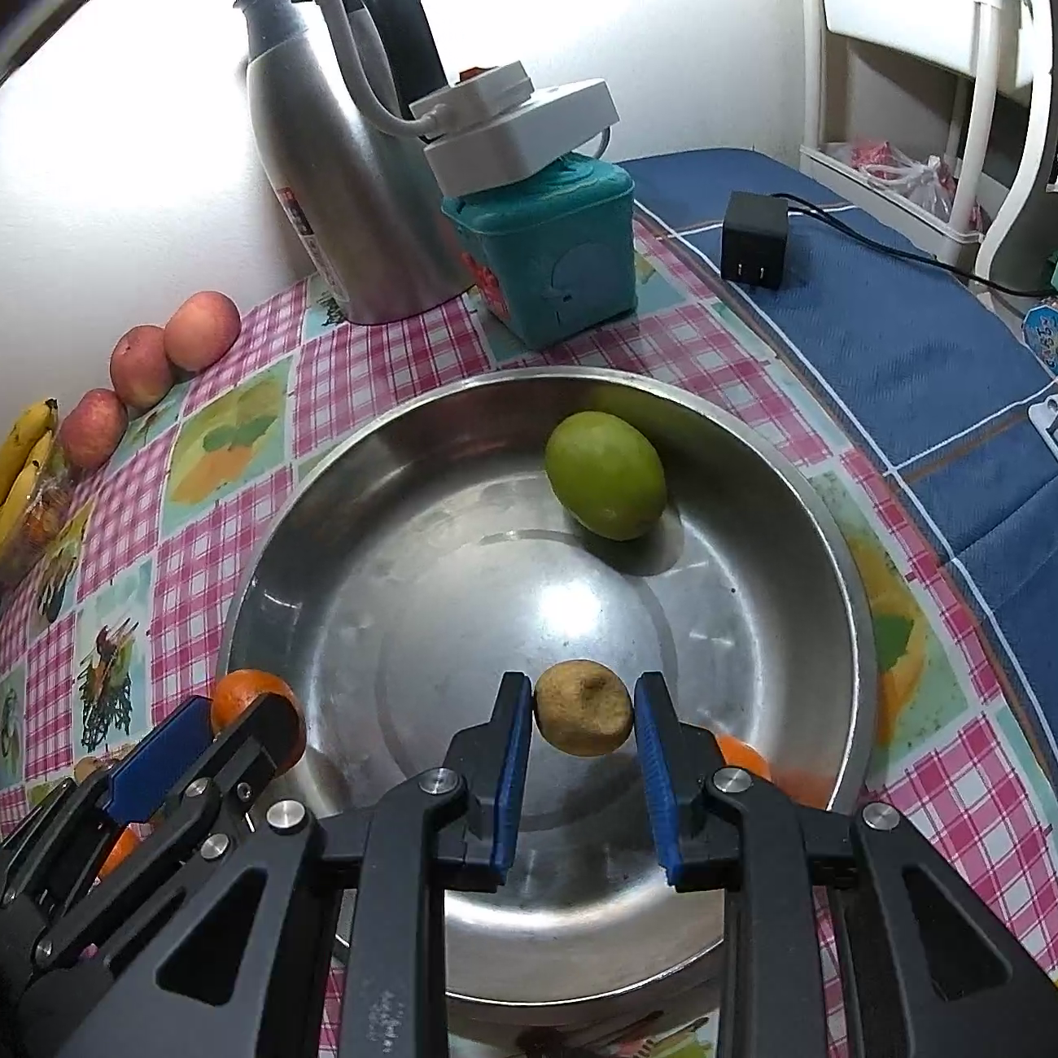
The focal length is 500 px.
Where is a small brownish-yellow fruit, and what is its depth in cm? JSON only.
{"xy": [583, 708], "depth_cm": 11.4}
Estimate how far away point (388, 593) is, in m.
0.195
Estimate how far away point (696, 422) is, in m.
0.173
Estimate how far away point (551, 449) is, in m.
0.178
